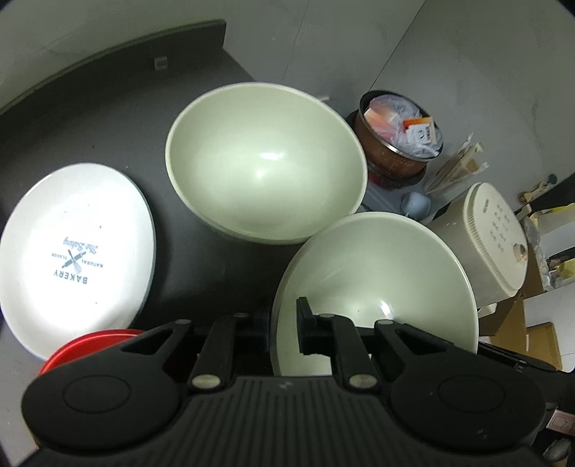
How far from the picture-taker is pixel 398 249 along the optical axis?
0.589 ft

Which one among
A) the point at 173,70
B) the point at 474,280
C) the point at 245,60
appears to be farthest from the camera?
the point at 245,60

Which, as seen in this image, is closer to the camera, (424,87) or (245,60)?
(245,60)

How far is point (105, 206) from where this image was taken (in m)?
0.19

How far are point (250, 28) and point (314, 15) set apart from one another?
0.13 metres

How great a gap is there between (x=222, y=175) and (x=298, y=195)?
7.1 centimetres

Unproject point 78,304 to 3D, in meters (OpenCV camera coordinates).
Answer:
(-0.168, 0.054, 0.162)

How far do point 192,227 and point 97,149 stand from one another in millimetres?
145

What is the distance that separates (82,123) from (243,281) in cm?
26.3

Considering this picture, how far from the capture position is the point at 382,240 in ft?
0.59

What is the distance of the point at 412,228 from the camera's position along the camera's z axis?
166 mm

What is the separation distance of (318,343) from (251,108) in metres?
0.20

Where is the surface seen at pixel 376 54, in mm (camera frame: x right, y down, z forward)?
(238, -489, 563)

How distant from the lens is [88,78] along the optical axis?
224mm

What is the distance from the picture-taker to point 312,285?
0.580ft

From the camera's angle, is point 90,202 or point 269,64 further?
point 269,64

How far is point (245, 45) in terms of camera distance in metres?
0.36

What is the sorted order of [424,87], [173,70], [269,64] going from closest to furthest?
[173,70] < [269,64] < [424,87]

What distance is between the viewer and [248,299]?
208mm

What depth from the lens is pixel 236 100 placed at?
0.660 feet

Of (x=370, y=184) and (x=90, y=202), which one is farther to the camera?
(x=370, y=184)

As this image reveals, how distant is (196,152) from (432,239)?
0.19 meters

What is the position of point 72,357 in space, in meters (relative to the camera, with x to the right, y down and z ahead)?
(-0.118, 0.066, 0.100)
